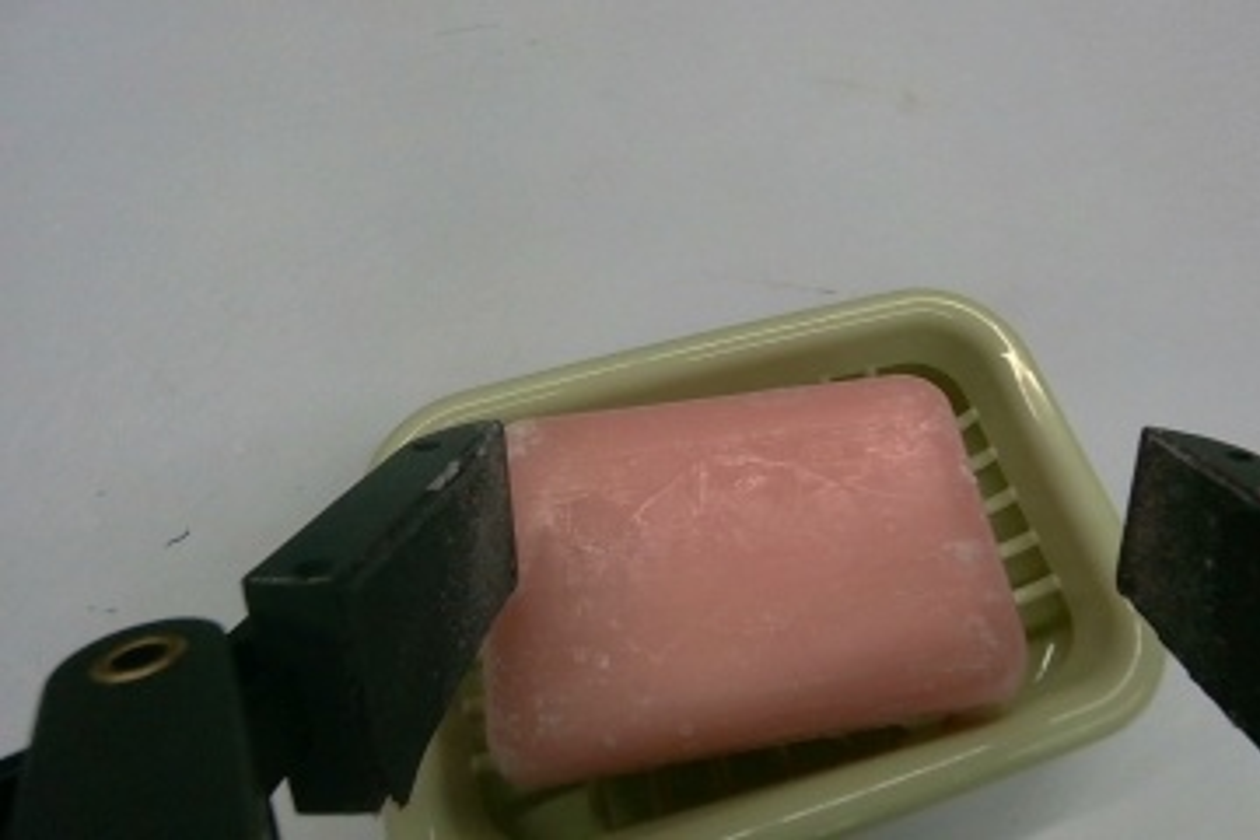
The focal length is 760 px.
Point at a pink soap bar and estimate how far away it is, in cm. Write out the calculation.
Position in the image: (761, 603)
Edges: (704, 400), (765, 744)
Span in pixels = sqrt((765 - 704)**2 + (744 - 400)**2) = 349 px
Actual span ~ 5.1 cm
Depth = focal length * actual span / span in pixels = 760 * 5.1 / 349 = 11.1 cm
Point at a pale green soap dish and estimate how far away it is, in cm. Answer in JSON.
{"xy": [810, 789], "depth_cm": 10.8}
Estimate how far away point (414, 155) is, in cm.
19.9
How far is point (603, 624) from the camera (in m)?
0.103
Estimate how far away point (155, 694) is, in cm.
5.7
